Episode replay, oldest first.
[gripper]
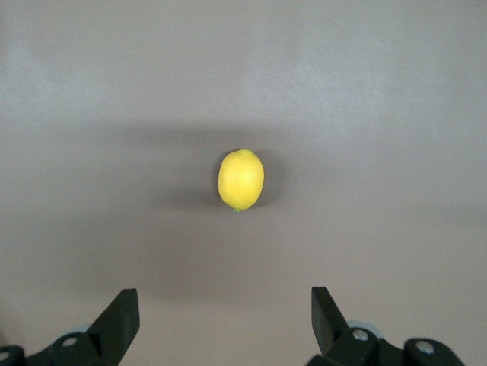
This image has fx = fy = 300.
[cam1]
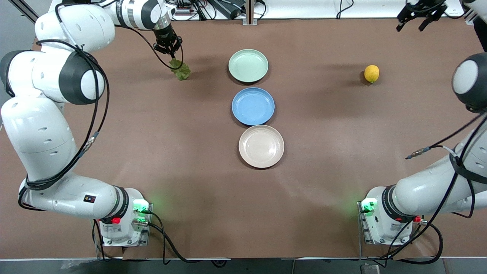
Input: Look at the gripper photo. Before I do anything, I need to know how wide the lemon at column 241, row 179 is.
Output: 6.1 centimeters
